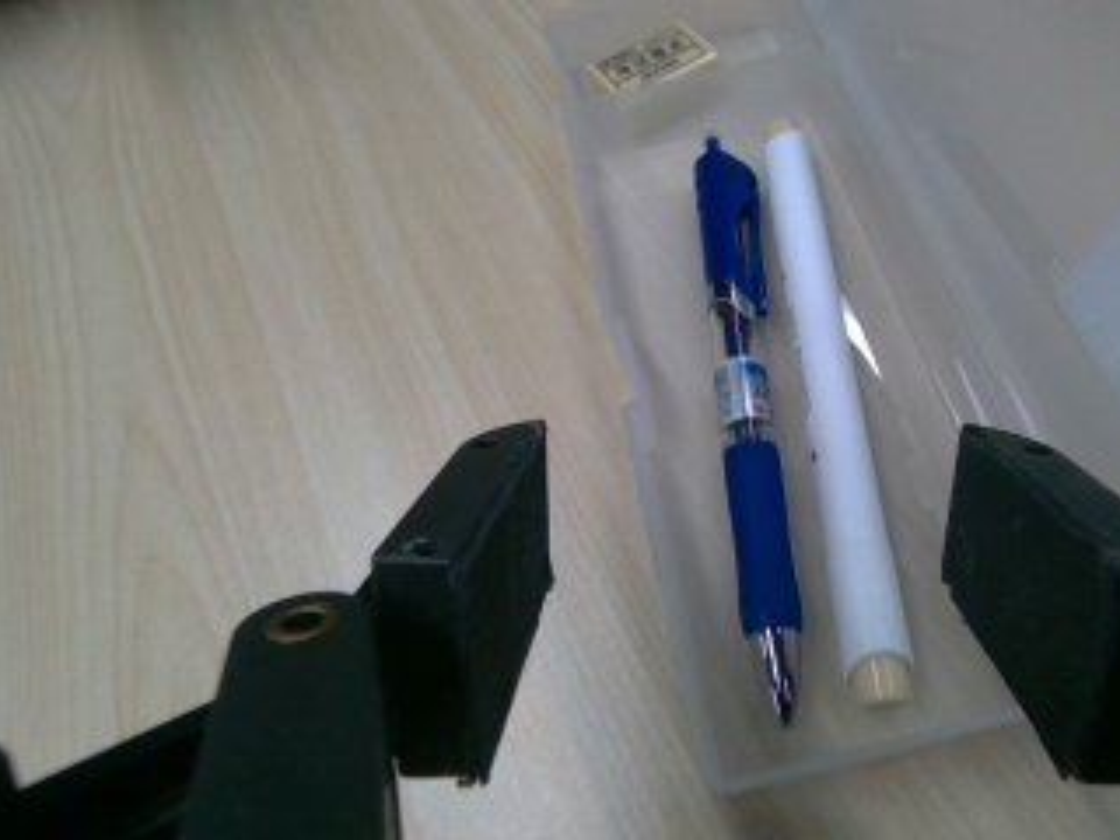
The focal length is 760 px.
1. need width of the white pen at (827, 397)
1.1cm
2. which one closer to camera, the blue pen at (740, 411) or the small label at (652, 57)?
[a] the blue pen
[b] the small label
a
